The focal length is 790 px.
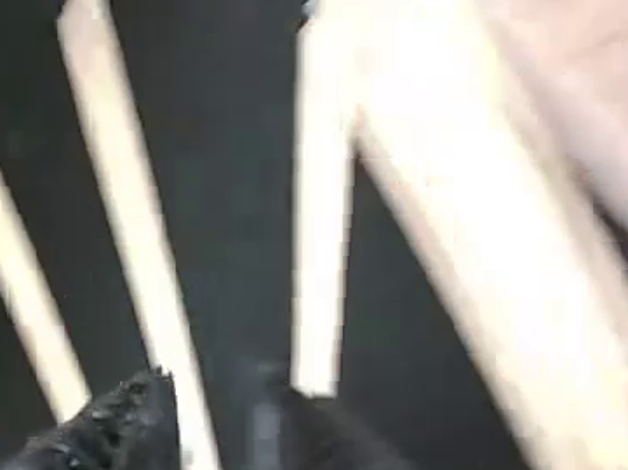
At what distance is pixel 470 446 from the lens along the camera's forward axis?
20.9 centimetres

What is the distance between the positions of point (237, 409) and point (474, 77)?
0.10m

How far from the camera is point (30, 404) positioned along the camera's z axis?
18.6 centimetres

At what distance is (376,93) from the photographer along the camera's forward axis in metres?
0.21

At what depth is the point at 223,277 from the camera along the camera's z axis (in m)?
0.20

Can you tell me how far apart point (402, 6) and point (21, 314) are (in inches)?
4.87

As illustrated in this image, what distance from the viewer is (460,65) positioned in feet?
0.70

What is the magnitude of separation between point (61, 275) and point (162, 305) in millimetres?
26

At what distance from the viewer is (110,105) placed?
7.66 inches

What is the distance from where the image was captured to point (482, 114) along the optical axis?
213mm

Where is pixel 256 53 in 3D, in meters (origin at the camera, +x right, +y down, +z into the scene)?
(-0.015, -0.046, 0.203)

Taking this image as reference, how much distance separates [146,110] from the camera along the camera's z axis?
19.6 cm

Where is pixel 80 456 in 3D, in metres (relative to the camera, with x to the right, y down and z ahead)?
(-0.031, 0.030, 0.103)

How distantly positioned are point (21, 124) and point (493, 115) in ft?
0.39

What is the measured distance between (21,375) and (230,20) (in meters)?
0.10

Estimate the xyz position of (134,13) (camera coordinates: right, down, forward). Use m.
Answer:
(-0.044, -0.055, 0.196)

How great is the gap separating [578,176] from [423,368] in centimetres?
6.4

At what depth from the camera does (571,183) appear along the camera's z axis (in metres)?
0.22
